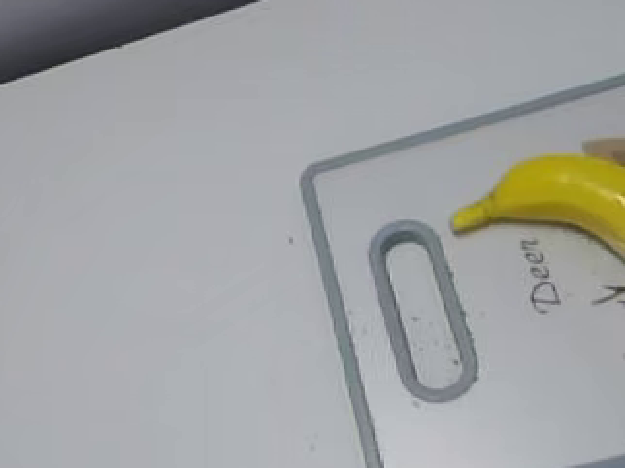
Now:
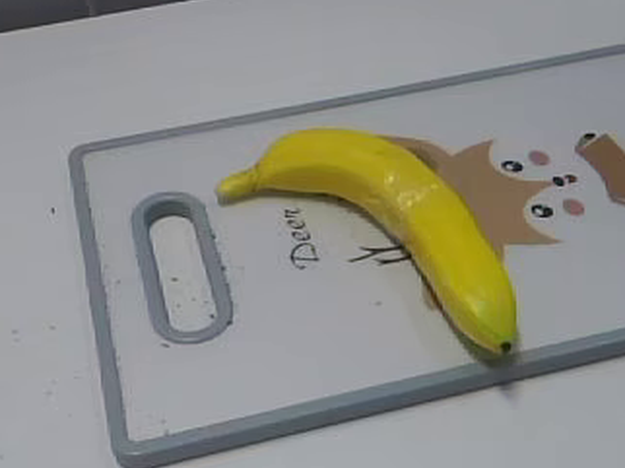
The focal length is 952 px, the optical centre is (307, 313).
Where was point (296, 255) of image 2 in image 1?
[536, 296]
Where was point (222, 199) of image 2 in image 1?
[456, 230]
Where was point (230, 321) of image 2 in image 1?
[475, 376]
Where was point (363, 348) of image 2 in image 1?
[612, 409]
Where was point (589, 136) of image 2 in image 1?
out of view
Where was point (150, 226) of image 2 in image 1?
[386, 256]
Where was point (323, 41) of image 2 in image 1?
[551, 5]
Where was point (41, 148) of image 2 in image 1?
[274, 164]
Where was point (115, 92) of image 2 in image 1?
[338, 88]
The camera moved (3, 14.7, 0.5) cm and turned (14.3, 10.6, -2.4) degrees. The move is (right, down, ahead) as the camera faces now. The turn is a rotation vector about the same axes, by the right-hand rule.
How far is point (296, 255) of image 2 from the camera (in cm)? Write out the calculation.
Same point in image 1: (536, 296)
Lens distortion: small
Corrected for the turn = (536, 296) rotated by (-14.3, -10.6, 2.4) degrees = (354, 541)
Shift in y = 541 - 255 = 286 px
Pixels from centre = 541 - 313 = 228 px
Depth = (focal length * move down - pixels from centre * move ahead) / shift = (952 * 14.7 - 228 * 0.5) / 286 = (13994.4 - 114) / 286 = 13880.4 / 286 = 48.5 cm
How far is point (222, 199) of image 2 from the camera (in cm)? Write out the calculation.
Same point in image 1: (456, 230)
Lens distortion: small
Corrected for the turn = (456, 230) rotated by (-14.3, -10.6, 2.4) degrees = (277, 472)
Shift in y = 472 - 199 = 273 px
Pixels from centre = 472 - 313 = 159 px
Depth = (focal length * move down - pixels from centre * move ahead) / shift = (952 * 14.7 - 159 * 0.5) / 273 = (13994.4 - 79.5) / 273 = 13914.9 / 273 = 51.0 cm
